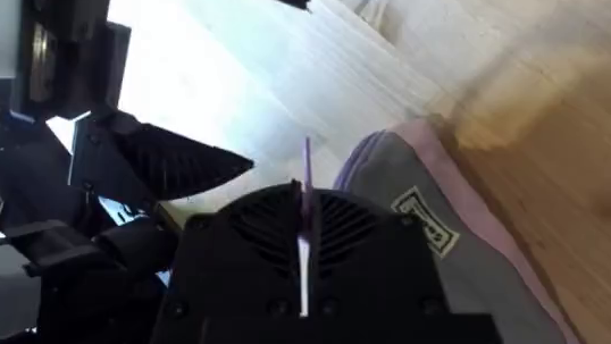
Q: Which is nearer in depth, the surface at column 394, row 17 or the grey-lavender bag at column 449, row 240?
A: grey-lavender bag at column 449, row 240
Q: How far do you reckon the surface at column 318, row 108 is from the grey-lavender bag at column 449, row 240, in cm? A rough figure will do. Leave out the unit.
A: 14
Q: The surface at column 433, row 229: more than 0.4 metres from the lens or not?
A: no
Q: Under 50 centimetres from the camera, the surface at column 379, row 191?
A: yes
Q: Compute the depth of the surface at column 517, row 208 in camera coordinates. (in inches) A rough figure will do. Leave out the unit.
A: 10
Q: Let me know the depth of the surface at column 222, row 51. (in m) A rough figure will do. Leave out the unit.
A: 0.36
